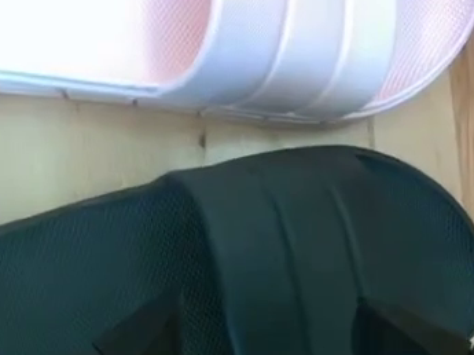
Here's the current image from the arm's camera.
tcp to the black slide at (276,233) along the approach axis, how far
1.0 in.
